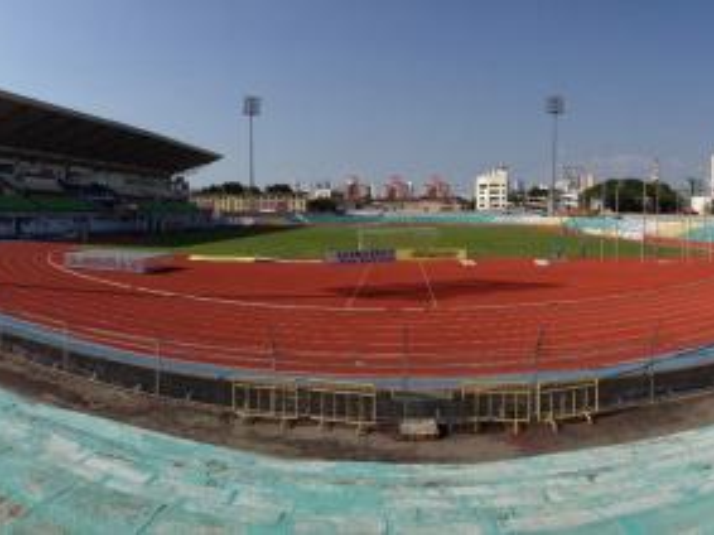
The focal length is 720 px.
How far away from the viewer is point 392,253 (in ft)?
155

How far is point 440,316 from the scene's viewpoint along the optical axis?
24.1 meters

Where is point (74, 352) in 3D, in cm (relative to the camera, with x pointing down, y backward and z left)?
(180, -1626, 592)

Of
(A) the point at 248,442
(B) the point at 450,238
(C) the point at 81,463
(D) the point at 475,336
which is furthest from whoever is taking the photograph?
(B) the point at 450,238

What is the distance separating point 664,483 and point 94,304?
79.0 feet

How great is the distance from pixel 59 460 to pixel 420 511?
3683 mm

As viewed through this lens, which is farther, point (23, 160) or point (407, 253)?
point (23, 160)

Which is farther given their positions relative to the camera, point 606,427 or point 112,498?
point 606,427

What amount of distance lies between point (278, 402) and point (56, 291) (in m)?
21.0

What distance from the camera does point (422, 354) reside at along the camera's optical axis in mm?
17916

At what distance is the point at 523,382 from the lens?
12944 mm

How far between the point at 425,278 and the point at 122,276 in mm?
15011

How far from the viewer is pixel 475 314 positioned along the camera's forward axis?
24.6 m

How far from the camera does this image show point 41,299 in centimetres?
2900

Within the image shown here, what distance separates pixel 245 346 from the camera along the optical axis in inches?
765

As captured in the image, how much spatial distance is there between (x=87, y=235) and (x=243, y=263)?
31.7 m

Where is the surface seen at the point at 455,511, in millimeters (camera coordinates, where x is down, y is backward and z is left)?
(2280, -6701, -933)

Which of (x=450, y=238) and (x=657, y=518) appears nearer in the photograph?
(x=657, y=518)

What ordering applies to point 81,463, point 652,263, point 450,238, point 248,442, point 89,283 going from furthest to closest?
1. point 450,238
2. point 652,263
3. point 89,283
4. point 248,442
5. point 81,463

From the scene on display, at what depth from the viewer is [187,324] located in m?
23.2

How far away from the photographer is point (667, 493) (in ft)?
21.9

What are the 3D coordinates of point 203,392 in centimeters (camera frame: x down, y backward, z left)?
(236, -1409, 284)

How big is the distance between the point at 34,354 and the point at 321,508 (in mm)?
12707
